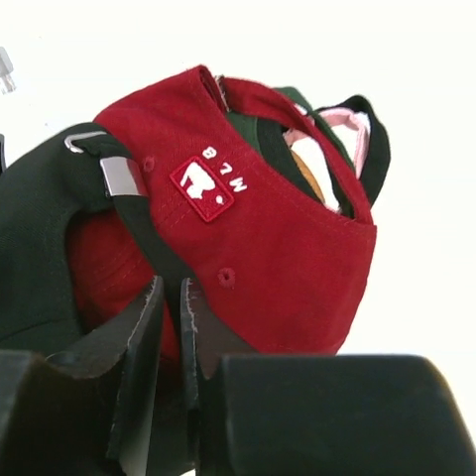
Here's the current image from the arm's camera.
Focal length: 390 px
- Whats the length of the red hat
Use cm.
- The true length of the red hat, not its pixel size, is 16.0 centimetres.
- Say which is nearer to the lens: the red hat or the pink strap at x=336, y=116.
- From the camera's viewpoint, the closer of the red hat and the pink strap at x=336, y=116 is the red hat.
